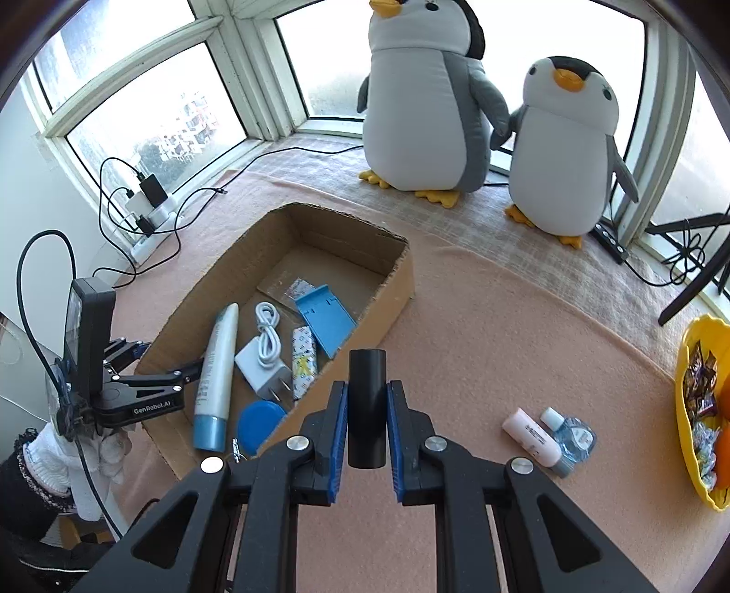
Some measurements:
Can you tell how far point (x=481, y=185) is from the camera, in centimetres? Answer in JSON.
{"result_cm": 30.9}
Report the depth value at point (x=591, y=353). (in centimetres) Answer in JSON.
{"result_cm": 19.8}
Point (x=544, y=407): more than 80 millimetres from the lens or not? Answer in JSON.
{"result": true}
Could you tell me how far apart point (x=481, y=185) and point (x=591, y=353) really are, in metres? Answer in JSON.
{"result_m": 0.237}
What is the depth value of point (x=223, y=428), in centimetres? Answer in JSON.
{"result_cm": 20.0}
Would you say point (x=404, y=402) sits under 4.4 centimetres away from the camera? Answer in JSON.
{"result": false}
